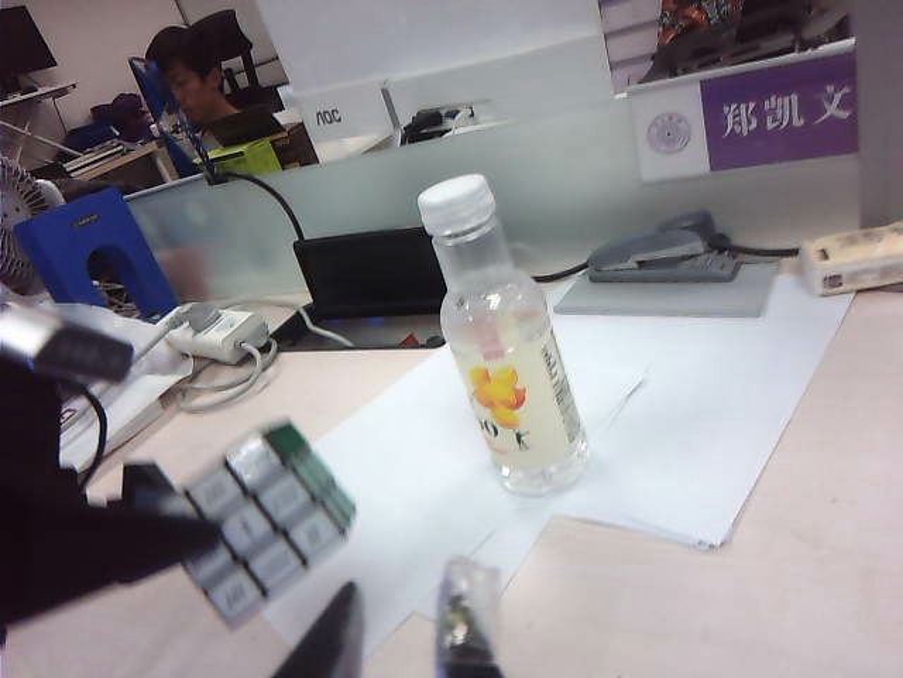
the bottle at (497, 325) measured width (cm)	5.9
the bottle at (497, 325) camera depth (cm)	35.7
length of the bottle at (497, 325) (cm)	20.1
